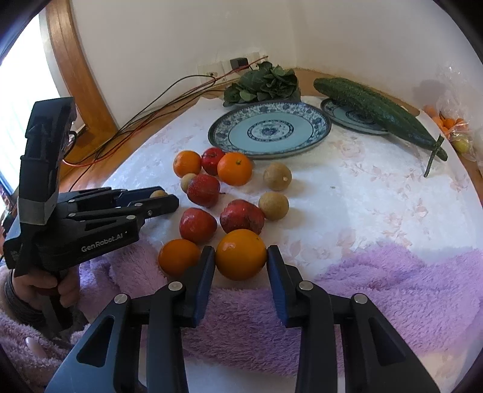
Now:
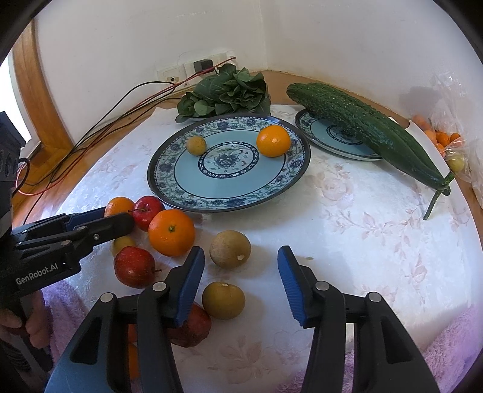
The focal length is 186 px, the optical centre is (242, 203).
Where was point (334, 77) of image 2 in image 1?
[355, 74]
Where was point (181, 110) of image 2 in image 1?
[228, 97]
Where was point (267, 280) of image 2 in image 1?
[302, 199]
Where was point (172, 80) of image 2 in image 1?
[212, 75]
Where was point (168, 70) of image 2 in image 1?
[207, 66]
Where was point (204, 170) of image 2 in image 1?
[253, 137]
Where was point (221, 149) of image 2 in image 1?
[264, 124]
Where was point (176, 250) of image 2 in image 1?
[239, 180]
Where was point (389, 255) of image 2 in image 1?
[393, 193]
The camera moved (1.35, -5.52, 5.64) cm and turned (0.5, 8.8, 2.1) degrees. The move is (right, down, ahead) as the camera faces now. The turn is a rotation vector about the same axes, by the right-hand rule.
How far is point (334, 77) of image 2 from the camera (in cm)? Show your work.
Match in image 1: (355, 74)
Lens distortion: too large to triangulate
Depth ~ 40.1 cm
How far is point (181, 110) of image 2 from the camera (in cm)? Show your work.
Match in image 1: (228, 97)
Lens distortion: too large to triangulate
Depth ~ 27.3 cm
